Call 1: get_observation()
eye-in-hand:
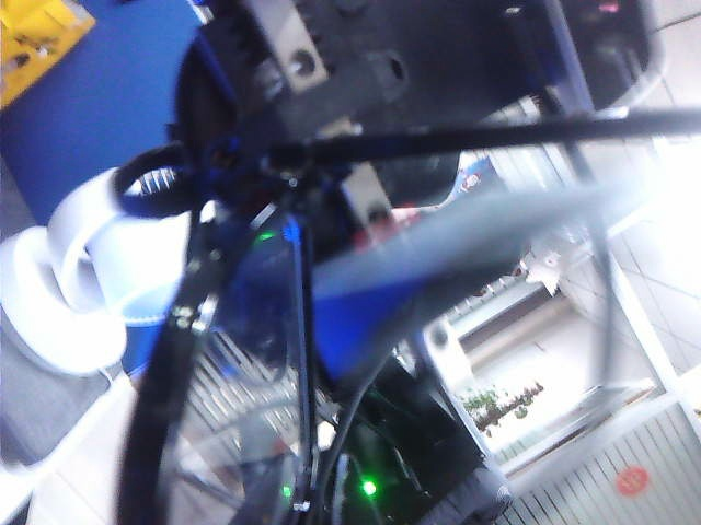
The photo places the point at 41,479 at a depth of 0.58 metres.
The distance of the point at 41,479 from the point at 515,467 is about 1.98 metres.
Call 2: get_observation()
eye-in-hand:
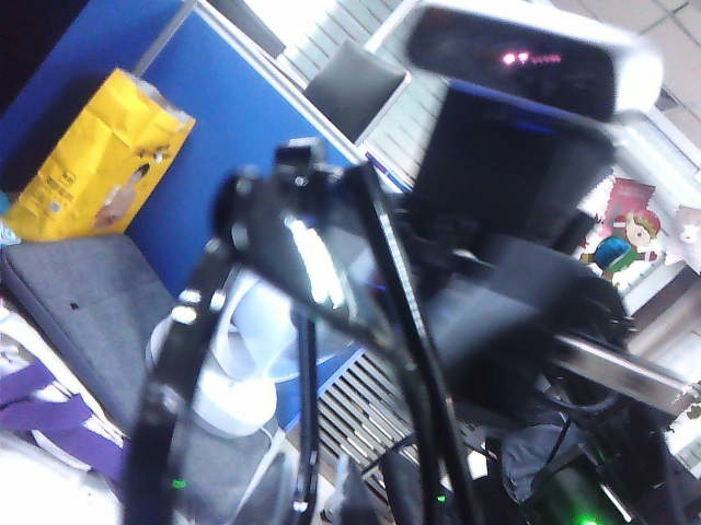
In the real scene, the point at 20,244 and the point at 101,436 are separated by 0.25 metres, point to point.
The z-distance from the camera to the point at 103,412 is 0.57 metres.
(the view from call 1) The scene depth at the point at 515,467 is 2.14 metres.
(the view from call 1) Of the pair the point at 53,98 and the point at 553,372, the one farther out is the point at 553,372.
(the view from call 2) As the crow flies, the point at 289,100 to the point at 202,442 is 0.51 metres.
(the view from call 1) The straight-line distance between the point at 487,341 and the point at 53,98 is 2.91 metres.
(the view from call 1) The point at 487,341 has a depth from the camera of 3.23 metres.
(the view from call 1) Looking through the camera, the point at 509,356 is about 3.12 metres away.
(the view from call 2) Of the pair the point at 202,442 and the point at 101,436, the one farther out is the point at 202,442.
